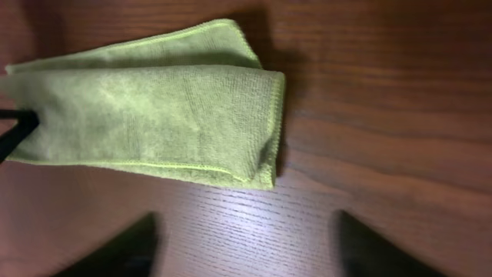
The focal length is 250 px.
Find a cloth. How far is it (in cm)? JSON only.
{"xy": [156, 106], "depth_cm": 20.1}
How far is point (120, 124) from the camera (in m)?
0.226
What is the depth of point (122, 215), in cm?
26.3
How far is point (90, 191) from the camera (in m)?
0.275
